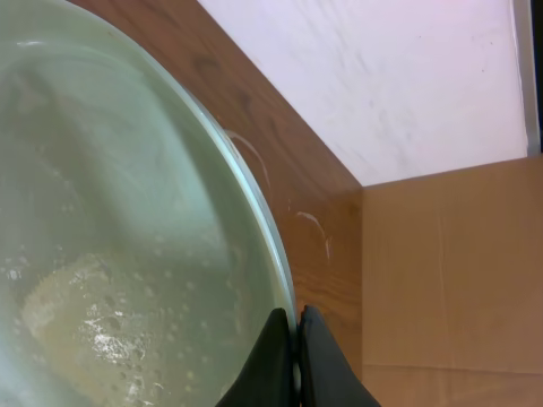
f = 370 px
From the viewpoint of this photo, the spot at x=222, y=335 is 12.1 centimeters away.
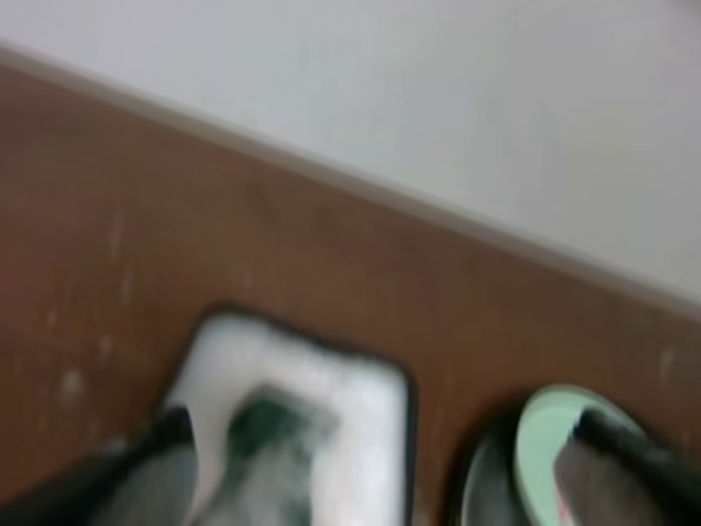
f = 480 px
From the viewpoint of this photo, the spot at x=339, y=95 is 57.3 centimeters away.
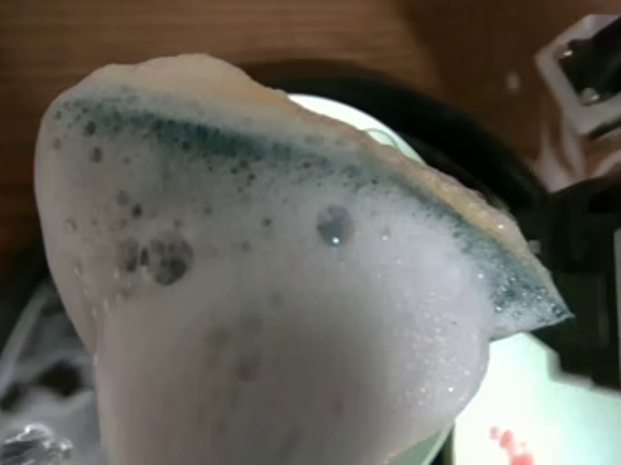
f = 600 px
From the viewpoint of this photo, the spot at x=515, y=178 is 33.1 centimeters away.
